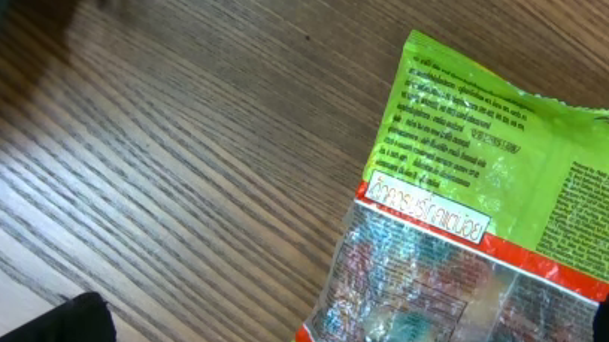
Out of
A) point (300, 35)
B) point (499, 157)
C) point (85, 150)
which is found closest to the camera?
point (499, 157)

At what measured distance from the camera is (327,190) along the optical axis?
0.716ft

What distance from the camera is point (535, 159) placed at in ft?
0.583

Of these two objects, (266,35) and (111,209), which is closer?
(266,35)

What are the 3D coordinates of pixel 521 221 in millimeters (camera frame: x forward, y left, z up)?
(182, -85, -20)

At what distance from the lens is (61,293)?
250 mm

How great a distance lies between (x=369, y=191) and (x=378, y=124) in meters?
0.031

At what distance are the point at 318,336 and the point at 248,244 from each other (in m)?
0.052

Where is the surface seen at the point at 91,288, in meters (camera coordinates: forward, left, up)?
(0.247, 0.101, -0.056)

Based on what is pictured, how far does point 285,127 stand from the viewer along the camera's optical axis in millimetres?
215

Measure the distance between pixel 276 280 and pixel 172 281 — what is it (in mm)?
50

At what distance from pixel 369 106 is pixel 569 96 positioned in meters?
0.085

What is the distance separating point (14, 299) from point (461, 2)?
252 millimetres

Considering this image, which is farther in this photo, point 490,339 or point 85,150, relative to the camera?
point 85,150

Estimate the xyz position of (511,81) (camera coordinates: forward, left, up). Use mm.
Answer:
(196, -88, 38)

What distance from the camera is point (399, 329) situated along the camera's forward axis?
19.9 centimetres

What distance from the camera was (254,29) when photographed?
0.682 ft

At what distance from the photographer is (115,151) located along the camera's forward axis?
230mm

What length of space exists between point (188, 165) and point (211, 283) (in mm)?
57

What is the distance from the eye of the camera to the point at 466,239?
188 mm

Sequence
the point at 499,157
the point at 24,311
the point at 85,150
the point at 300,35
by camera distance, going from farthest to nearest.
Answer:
the point at 24,311 > the point at 85,150 > the point at 300,35 > the point at 499,157

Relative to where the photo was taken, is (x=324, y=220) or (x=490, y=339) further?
(x=324, y=220)

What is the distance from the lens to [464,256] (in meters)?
0.189
